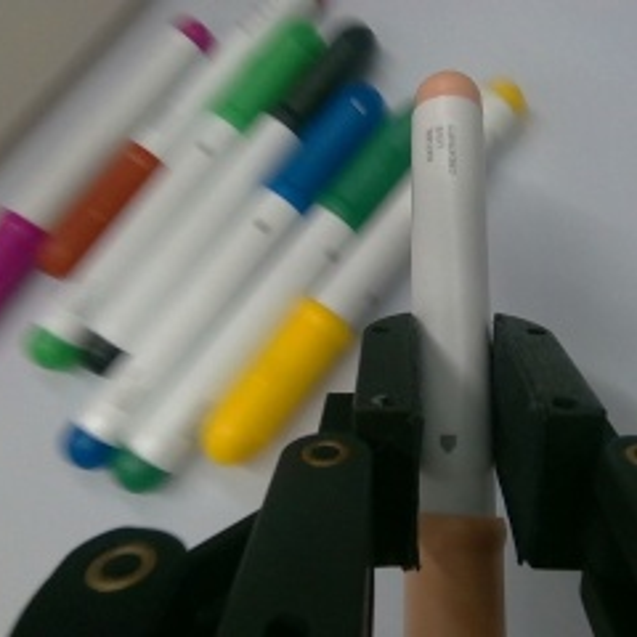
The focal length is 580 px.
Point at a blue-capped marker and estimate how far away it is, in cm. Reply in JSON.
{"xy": [351, 115], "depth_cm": 17.5}
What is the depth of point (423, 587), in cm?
8.4
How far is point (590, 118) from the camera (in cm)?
18.0
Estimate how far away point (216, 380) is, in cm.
15.2
